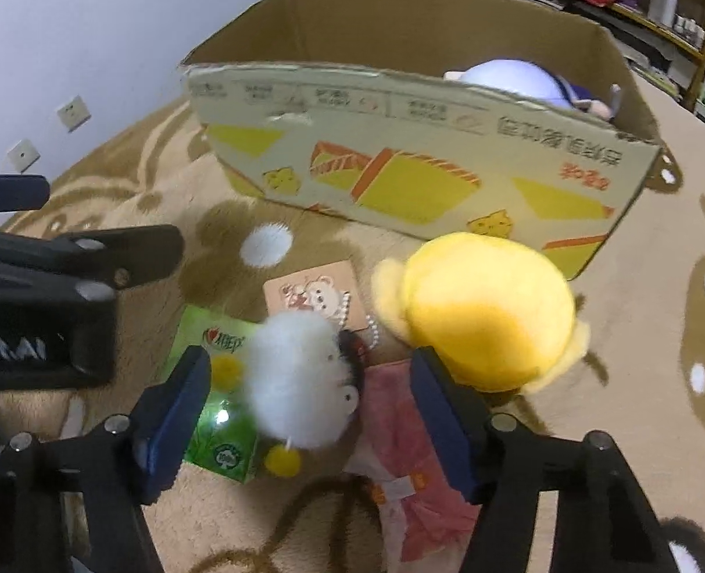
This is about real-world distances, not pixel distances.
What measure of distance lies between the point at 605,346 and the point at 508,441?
15.0cm

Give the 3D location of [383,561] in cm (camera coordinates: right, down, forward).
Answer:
(1.7, 11.7, 11.9)

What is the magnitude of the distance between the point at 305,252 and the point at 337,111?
0.307 feet

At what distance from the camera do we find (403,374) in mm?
157

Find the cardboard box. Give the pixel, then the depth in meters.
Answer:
(428,82), 0.120 meters

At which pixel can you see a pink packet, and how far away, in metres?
(404, 461), 0.139 metres

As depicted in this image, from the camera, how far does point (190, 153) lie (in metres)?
0.295

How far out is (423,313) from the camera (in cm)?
15.2

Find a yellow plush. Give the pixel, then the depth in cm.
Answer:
[486, 314], 14.4 cm

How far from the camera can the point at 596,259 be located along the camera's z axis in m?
0.198

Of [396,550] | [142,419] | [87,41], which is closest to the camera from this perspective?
[142,419]

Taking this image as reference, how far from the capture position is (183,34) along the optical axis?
2.671 ft

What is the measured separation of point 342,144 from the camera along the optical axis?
0.552 feet

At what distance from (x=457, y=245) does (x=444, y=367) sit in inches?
3.19

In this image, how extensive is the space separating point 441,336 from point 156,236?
11.6cm

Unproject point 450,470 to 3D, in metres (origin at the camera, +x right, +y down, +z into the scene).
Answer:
(0.026, 0.047, 0.080)

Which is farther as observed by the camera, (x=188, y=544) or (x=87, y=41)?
(x=87, y=41)

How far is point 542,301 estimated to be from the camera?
0.473ft

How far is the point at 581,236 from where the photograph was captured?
0.521ft

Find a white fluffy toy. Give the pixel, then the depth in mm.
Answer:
[300,378], 132 mm

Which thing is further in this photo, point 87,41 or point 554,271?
point 87,41
